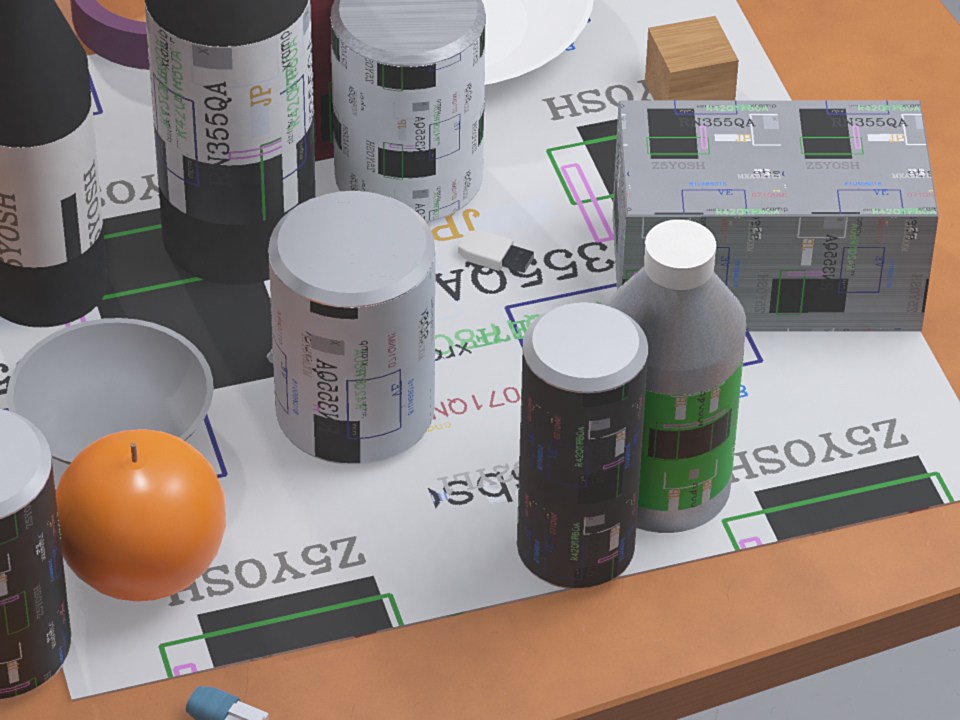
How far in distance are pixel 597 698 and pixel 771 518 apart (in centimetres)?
13.2

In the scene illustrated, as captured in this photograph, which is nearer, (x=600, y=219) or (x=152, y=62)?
(x=152, y=62)

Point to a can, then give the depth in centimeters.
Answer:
[353, 326], 151.2 centimeters

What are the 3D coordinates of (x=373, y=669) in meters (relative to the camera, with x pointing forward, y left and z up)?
(1.498, 0.046, -0.135)

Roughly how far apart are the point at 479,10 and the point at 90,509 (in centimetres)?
32.8

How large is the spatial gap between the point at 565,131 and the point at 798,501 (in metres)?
0.272

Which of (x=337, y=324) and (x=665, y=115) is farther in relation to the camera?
(x=665, y=115)

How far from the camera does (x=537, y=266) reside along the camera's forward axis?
1675 millimetres

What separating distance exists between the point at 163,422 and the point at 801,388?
299 millimetres

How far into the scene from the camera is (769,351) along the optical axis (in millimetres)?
1636

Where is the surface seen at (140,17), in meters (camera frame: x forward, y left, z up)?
(1.806, 0.178, 0.180)

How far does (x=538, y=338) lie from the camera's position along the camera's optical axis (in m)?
1.450

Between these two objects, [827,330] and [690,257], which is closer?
[690,257]

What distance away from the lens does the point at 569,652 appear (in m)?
1.506

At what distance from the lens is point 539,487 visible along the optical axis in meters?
1.487

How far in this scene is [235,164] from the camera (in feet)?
5.274

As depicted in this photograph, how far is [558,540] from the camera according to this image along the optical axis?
150.3 cm

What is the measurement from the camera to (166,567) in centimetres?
148.2
